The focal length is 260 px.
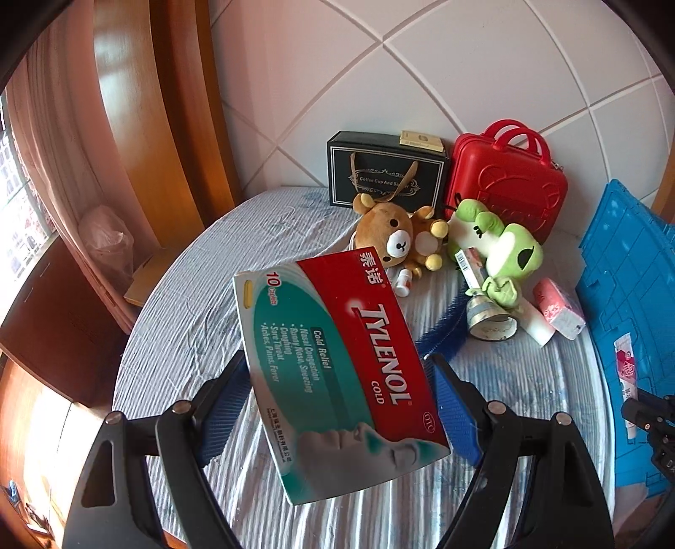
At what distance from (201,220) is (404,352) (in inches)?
32.57

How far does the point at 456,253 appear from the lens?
19.40 inches

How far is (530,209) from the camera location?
45.5 cm

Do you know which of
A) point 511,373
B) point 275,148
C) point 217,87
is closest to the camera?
point 511,373

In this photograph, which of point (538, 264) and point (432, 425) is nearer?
point (432, 425)

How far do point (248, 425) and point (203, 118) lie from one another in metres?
0.711

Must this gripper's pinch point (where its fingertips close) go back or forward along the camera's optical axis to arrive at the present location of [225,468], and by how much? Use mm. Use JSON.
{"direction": "forward", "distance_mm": 143}

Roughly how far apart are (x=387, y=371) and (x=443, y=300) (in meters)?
0.394

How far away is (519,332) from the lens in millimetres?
398

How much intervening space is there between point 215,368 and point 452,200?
23.31 inches

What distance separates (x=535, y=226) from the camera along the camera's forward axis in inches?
18.89

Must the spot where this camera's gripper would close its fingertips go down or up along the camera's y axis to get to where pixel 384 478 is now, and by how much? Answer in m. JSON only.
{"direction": "down", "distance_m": 0.041}

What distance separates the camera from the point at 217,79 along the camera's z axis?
506 mm

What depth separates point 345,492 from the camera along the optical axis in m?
0.077

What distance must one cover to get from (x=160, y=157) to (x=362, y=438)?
33.35 inches

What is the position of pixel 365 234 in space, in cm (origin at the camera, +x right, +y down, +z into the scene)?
(5.0, -9.1, 45.2)

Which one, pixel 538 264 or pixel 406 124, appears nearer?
pixel 538 264

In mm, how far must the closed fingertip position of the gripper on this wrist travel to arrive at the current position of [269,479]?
277

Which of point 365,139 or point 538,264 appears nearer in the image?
point 538,264

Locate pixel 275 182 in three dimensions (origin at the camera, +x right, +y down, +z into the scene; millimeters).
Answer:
(-196, -330, 769)

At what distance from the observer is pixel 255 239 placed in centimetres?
58.5

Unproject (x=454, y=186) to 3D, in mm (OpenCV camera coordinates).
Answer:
(263, -222, 508)

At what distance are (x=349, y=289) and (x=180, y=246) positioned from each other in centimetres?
97.4

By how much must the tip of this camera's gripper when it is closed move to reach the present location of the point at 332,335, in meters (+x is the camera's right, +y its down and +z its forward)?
(-0.002, -0.014, -0.025)

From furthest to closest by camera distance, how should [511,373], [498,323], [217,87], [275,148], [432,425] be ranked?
[275,148] → [217,87] → [498,323] → [511,373] → [432,425]

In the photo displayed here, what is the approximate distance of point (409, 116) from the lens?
53.7 centimetres

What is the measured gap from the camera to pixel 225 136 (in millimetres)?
607
